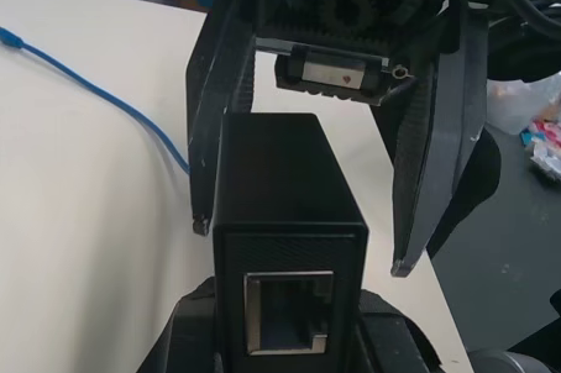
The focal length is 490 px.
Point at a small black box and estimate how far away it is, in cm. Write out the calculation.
Position in the image: (291, 229)
Edge pixels: (218, 303), (356, 303)
Size in pixels = 356 - 218 = 138 px
Real size: about 2.0 cm
Depth = focal length * real size / size in pixels = 490 * 2.0 / 138 = 7.1 cm
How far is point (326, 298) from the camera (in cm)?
7.0
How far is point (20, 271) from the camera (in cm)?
24.7
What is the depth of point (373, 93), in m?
0.152
